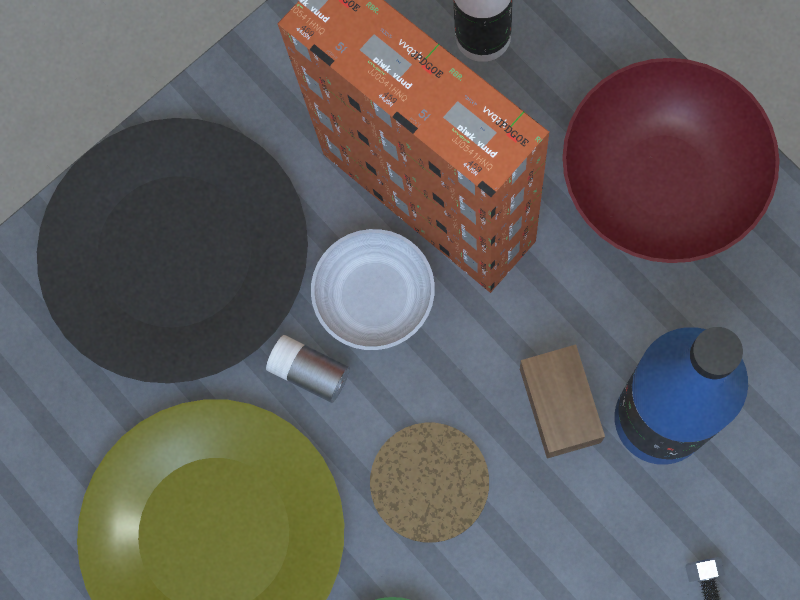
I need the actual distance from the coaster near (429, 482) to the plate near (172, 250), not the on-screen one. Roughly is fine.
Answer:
0.3 meters
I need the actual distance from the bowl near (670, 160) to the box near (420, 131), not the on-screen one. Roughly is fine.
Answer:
0.3 meters
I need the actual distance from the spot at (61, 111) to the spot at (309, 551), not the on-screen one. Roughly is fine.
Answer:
1.3 meters
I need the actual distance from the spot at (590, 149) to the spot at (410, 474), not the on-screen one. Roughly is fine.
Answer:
0.3 meters
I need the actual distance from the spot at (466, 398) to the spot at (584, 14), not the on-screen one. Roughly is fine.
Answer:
0.4 meters
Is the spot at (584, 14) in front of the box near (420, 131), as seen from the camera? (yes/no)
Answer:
no
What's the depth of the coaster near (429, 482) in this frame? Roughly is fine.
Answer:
1.2 meters
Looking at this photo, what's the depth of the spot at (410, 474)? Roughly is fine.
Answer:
1.2 meters
